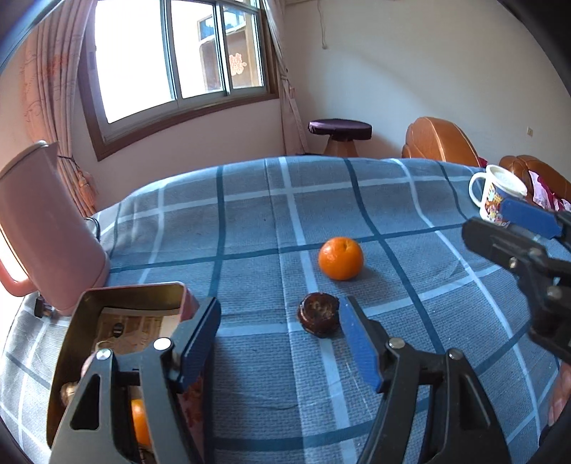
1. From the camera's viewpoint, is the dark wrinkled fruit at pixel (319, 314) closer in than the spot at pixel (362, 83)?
Yes.
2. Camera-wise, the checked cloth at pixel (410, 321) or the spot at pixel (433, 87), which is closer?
The checked cloth at pixel (410, 321).
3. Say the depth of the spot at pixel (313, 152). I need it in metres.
2.331 m.
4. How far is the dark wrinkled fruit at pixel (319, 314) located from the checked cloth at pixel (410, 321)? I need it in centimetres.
9.4 cm.
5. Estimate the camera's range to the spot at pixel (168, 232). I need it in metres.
0.303 m.
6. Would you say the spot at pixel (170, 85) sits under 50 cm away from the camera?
No.
